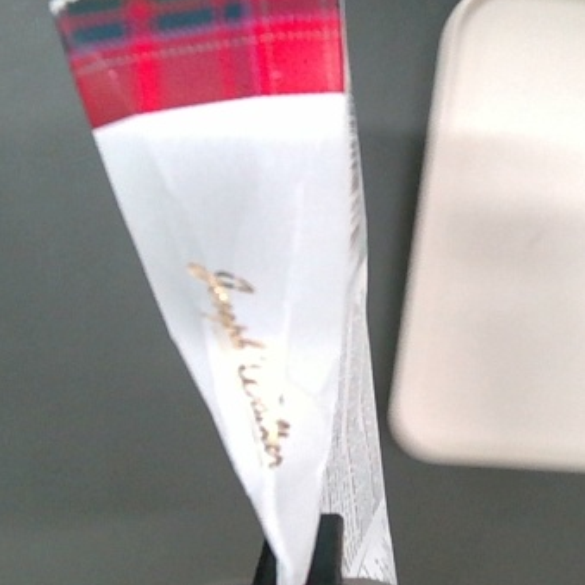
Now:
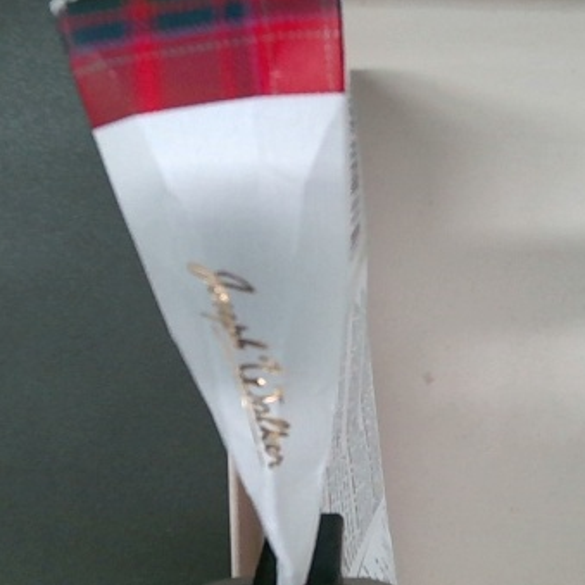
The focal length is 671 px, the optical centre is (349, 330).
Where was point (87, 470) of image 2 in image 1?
hidden
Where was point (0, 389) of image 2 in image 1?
hidden
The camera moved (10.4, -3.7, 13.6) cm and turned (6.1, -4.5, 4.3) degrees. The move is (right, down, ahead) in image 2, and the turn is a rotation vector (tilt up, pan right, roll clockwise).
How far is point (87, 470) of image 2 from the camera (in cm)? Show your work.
Same point in image 1: hidden, so can't triangulate
Depth by eye ≈ 24.4 cm
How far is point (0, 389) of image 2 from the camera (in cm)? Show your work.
Same point in image 1: hidden, so can't triangulate
Depth by eye ≈ 23.7 cm
